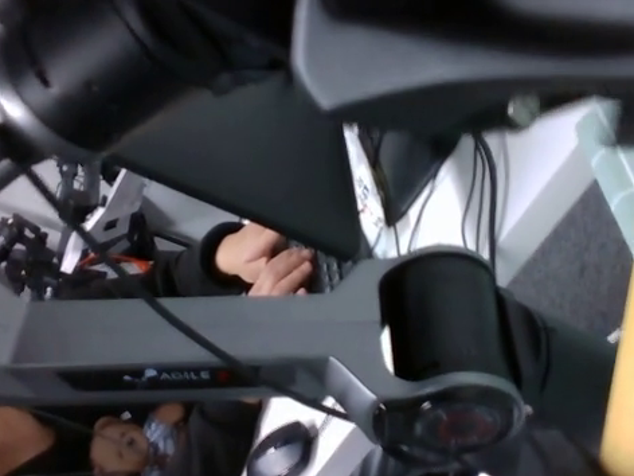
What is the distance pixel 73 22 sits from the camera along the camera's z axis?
0.958 ft

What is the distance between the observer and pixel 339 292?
0.45 metres

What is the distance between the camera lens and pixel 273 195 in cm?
86.0

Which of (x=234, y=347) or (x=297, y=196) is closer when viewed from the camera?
(x=234, y=347)

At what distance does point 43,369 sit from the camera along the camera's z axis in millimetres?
423

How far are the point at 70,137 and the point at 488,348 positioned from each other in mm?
230

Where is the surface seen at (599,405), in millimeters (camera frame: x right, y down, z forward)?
(154, 91, 441)

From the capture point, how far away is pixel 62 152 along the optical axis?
31.6 cm

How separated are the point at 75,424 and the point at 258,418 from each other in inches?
17.61

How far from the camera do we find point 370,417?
1.369 feet

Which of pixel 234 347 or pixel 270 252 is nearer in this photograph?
pixel 234 347

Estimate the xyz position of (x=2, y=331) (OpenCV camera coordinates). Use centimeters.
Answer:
(-16.4, 4.9, 43.0)

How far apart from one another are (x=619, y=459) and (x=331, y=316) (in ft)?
1.12

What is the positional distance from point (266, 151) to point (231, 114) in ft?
0.18

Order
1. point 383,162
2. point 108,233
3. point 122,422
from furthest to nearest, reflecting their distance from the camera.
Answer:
point 108,233 → point 122,422 → point 383,162

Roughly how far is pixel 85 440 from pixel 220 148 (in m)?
0.93

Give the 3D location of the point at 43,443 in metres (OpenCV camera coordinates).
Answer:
(-0.502, 0.377, 1.502)

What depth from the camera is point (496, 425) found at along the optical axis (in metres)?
0.42

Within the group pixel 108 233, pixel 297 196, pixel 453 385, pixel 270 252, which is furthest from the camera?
pixel 108 233

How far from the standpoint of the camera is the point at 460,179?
0.90 meters

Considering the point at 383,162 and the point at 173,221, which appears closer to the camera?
the point at 383,162

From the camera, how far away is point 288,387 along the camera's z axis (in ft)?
1.45
